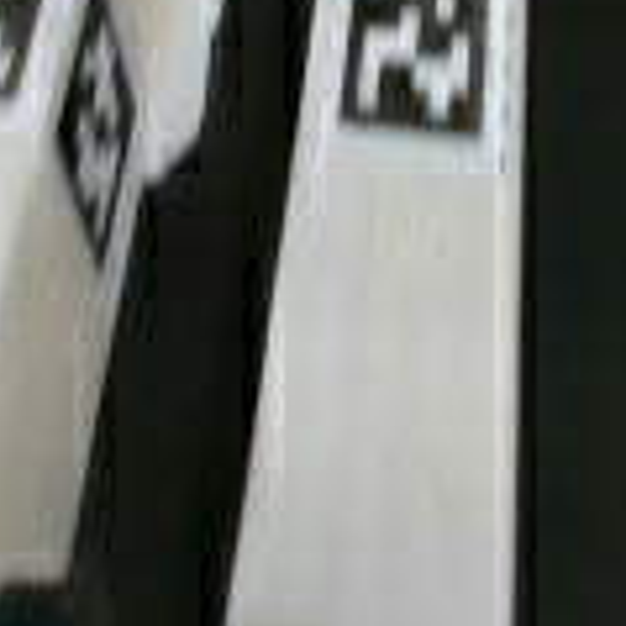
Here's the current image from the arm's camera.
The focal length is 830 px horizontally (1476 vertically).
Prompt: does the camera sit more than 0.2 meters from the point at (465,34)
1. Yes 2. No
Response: 2

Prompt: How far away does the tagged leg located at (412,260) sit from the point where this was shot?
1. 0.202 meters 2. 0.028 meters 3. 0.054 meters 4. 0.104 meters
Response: 4

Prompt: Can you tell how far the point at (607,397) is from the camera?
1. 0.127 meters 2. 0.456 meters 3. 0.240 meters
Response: 1

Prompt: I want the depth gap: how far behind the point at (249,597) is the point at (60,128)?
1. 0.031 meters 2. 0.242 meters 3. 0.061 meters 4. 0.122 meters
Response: 1

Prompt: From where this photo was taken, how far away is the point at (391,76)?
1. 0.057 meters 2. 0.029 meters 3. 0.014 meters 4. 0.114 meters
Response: 4

